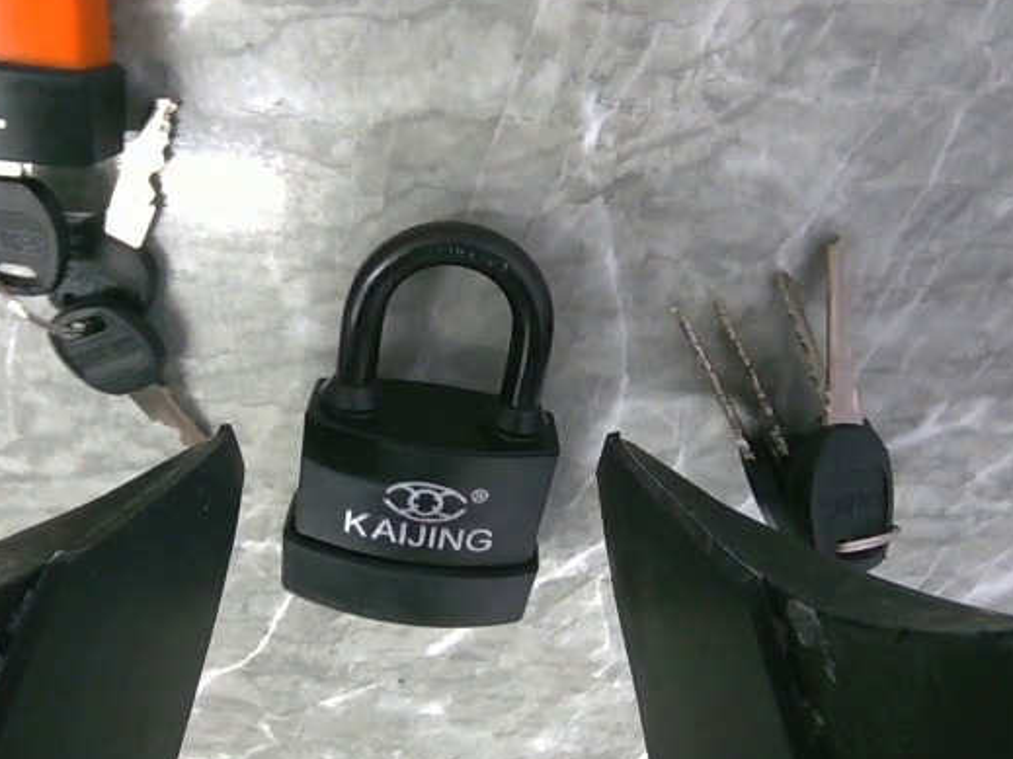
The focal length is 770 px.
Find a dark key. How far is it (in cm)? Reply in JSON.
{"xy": [6, 221], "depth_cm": 14.2}
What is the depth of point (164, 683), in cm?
11.0
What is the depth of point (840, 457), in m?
0.151
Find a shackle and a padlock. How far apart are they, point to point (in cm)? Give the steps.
Shackle: pixel (453, 244), depth: about 14.1 cm
Padlock: pixel (414, 519), depth: about 15.8 cm
Gap across the image: about 5.5 cm
Depth gap = 15.8 - 14.1 = 1.7 cm
Distance = sqrt(gap across the image^2 + depth gap^2) = sqrt(5.5^2 + 1.7^2) = 5.8 cm
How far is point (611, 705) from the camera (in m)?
0.226
